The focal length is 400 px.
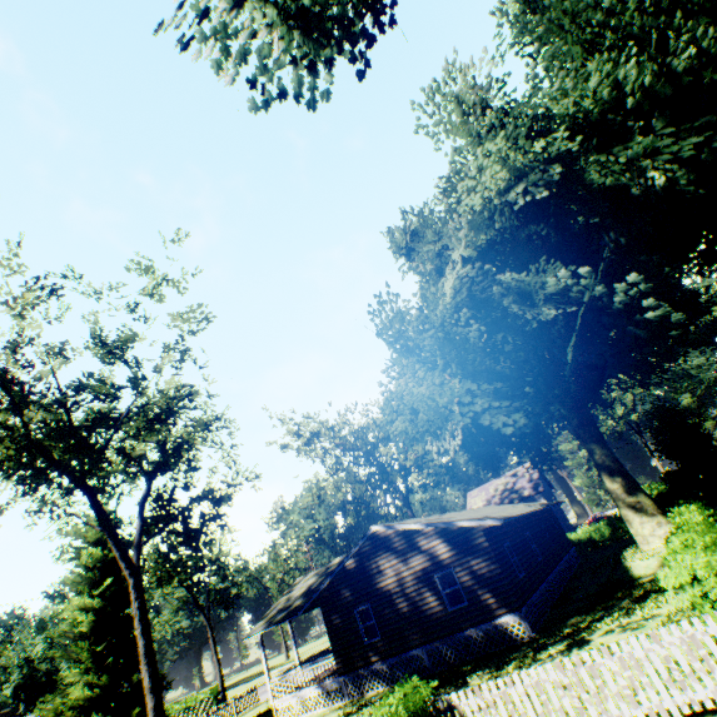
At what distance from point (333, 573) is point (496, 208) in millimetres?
21455

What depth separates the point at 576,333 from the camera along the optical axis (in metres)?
16.7

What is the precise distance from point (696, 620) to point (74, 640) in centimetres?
3273

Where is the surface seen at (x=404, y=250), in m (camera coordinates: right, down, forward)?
(3.33, -7.52, 28.09)

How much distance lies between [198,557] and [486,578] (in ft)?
150

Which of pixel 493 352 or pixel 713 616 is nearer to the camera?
pixel 713 616

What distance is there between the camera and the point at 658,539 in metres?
20.7

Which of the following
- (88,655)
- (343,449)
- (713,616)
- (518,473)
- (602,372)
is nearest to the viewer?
(713,616)

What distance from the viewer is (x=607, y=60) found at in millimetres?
16047

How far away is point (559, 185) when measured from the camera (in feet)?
60.0

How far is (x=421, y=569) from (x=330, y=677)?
25.1 ft

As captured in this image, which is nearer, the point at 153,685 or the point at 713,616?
the point at 713,616

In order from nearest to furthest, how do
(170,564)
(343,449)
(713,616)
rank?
(713,616)
(343,449)
(170,564)

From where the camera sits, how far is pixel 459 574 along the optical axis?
18.2 meters

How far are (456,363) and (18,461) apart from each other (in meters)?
21.9

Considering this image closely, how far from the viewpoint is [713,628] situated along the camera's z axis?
270 inches

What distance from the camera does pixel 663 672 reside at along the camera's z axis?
706cm

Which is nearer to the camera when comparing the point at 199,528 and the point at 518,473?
the point at 199,528

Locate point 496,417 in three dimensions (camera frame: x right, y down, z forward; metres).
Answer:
(7.57, 3.24, 21.56)

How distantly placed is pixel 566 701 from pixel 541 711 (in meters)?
0.57

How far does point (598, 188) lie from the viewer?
1915 cm

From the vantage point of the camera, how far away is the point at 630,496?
73.0 feet

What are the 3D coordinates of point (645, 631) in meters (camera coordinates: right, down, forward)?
(8.67, 8.24, 11.66)
